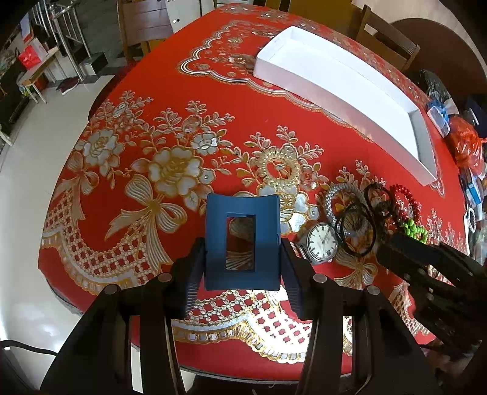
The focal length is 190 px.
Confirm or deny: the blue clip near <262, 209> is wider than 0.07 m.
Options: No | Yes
No
